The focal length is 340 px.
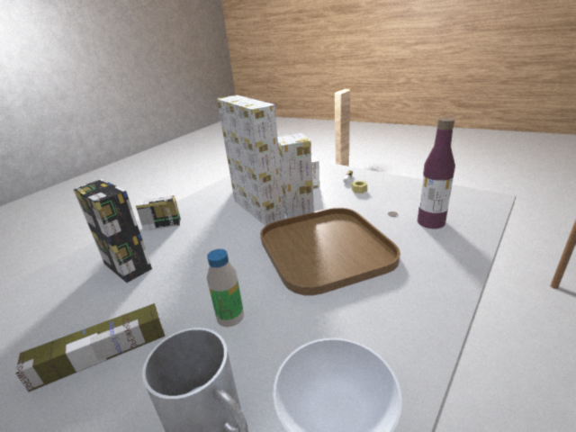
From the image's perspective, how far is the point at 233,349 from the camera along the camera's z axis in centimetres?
50.6

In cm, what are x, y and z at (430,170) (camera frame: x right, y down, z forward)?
(29.0, -9.3, 69.6)

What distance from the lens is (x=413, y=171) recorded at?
2.577 metres

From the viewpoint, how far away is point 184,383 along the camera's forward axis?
43.6cm

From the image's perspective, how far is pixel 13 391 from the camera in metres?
0.473

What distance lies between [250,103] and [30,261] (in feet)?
6.017

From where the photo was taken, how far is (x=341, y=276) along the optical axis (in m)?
0.628

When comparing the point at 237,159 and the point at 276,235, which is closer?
the point at 276,235

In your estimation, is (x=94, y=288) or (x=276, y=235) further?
(x=276, y=235)

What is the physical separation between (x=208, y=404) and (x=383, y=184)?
2.525ft

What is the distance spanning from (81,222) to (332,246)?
6.921 feet

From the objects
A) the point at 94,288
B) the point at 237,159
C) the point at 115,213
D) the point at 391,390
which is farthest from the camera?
the point at 237,159

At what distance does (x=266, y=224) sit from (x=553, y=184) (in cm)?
228.7

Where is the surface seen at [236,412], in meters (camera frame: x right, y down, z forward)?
(-0.051, 0.194, 0.338)

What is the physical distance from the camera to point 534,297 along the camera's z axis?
1.376 metres

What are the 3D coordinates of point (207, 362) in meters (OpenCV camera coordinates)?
(-0.102, 0.185, 0.433)

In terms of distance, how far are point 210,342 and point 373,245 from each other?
1.349 feet

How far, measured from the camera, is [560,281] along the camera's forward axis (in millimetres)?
1387

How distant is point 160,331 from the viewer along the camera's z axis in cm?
53.0

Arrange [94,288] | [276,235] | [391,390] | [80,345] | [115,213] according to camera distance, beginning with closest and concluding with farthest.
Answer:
[391,390]
[80,345]
[115,213]
[94,288]
[276,235]

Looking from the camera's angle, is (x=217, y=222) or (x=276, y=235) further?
(x=217, y=222)

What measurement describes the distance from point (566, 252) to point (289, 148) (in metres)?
1.251

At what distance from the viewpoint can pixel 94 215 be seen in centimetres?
61.8
